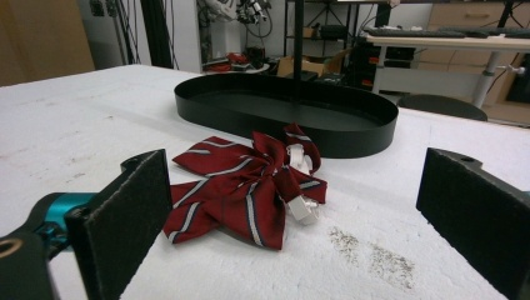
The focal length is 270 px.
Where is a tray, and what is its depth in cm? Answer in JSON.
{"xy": [240, 103], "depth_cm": 40.3}
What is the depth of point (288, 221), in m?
0.187
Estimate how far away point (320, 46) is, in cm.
314.1
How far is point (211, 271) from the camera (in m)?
0.152
